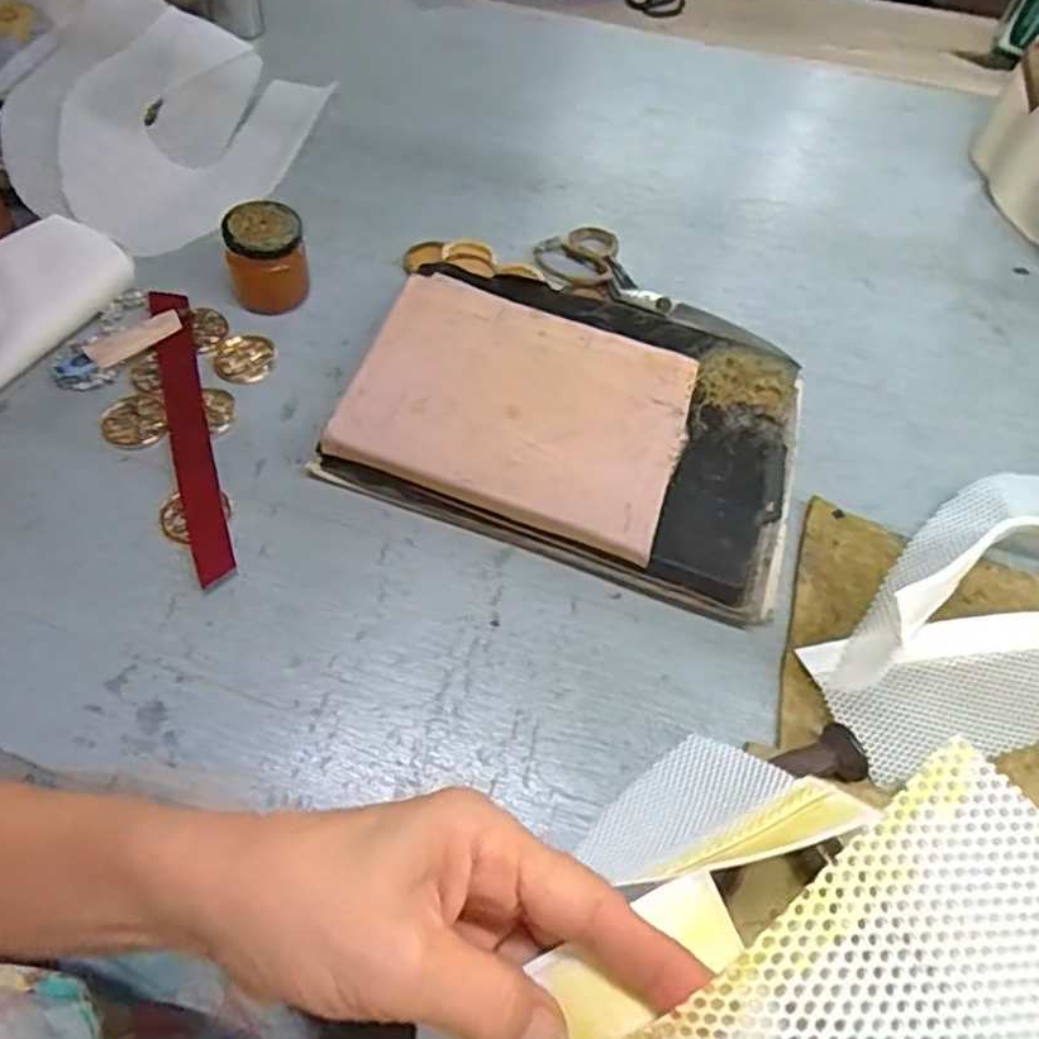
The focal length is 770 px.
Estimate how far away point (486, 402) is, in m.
0.512
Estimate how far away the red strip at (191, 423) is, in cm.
54.8
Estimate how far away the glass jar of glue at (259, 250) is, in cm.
60.2
